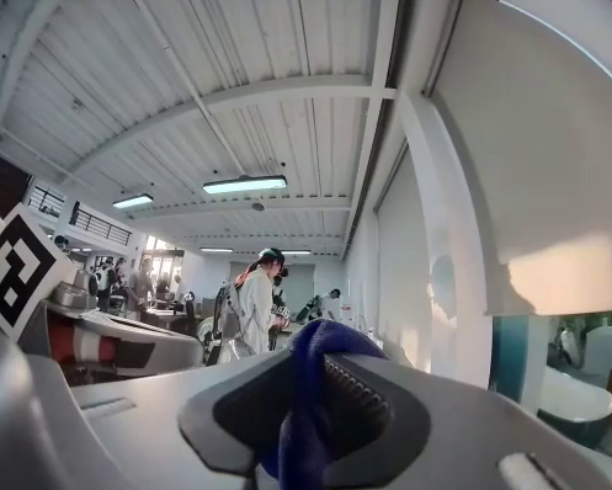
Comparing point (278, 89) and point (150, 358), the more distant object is point (278, 89).
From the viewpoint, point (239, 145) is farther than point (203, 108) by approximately 0.71 m.
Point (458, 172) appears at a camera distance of 0.78 m.
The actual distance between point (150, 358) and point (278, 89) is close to 1.78 m.
